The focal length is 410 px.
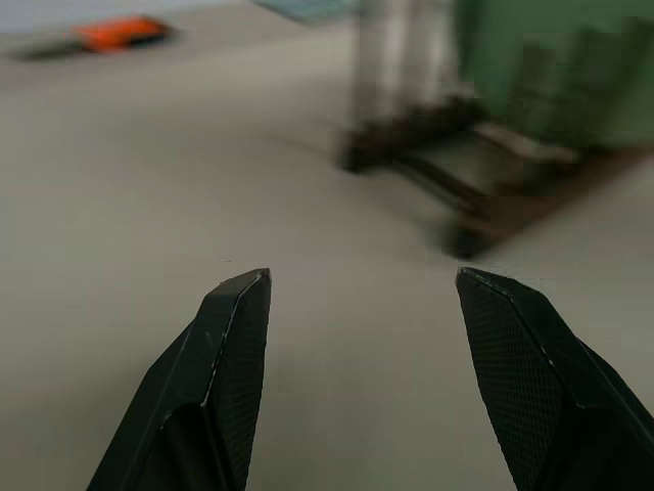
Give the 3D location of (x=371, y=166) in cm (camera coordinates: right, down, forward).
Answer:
(3.0, -5.4, 27.1)

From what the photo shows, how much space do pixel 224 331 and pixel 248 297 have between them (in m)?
0.014

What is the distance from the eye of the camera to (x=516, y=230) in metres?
0.213

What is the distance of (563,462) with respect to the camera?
6.2 cm

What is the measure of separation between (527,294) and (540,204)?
0.161 meters

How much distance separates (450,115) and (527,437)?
0.262m

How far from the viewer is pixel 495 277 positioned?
0.090 metres

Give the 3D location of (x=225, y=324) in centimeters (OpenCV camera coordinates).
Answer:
(-1.8, 1.3, 6.9)

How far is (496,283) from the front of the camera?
85 mm

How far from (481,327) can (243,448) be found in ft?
0.184

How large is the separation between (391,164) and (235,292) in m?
0.217

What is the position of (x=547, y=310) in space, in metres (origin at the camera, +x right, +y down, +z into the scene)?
(0.040, 0.012, 0.073)

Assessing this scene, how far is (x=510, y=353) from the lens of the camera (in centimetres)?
7.5

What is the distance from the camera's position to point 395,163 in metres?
0.276

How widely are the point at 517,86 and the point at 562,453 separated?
216 mm

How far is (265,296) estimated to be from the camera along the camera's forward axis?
0.311ft

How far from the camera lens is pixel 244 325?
77 millimetres

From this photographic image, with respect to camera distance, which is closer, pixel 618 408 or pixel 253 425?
pixel 618 408

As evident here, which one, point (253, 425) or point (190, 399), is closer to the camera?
point (190, 399)

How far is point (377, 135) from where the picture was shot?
26.5cm
